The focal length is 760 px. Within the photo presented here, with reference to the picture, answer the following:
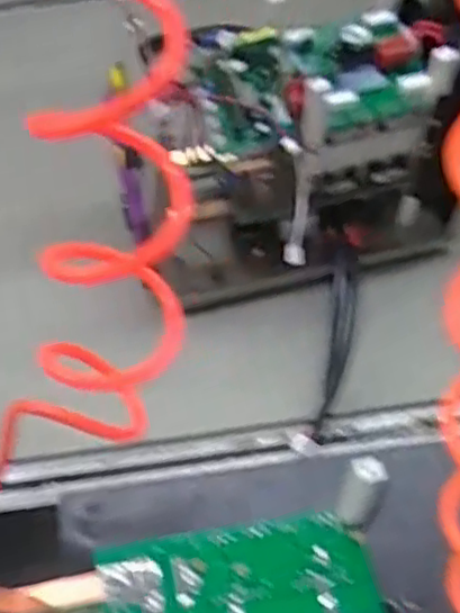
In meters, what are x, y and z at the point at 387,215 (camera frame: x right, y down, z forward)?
(0.150, -0.087, 0.741)

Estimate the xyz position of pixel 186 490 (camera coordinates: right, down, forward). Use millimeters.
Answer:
(-37, 154, 623)

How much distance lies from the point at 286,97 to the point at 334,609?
1.207 ft

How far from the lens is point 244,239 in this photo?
714 millimetres

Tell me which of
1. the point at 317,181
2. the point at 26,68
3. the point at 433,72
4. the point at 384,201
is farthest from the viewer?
the point at 26,68

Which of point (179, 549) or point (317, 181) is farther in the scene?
point (317, 181)

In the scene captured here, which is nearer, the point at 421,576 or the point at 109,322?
the point at 421,576

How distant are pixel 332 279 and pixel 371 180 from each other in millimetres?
99

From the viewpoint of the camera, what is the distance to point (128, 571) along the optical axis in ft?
1.495

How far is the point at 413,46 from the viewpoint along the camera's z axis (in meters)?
0.607

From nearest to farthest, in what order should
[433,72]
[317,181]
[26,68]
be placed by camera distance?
1. [433,72]
2. [317,181]
3. [26,68]

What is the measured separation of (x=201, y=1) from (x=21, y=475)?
648 millimetres

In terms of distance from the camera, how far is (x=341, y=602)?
1.470ft

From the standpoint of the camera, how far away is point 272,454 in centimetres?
64.5

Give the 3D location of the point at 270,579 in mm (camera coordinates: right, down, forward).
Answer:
(25, 166, 455)

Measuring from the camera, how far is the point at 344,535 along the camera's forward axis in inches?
18.38

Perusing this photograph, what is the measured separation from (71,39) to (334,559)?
2.455 feet

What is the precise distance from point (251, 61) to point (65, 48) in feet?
1.398

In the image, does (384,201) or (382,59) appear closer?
(382,59)

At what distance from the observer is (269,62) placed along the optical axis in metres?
0.617

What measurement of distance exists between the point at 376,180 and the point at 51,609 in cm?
43.4

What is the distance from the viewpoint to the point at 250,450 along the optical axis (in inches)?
25.63

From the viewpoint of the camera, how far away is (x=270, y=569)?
0.458 m
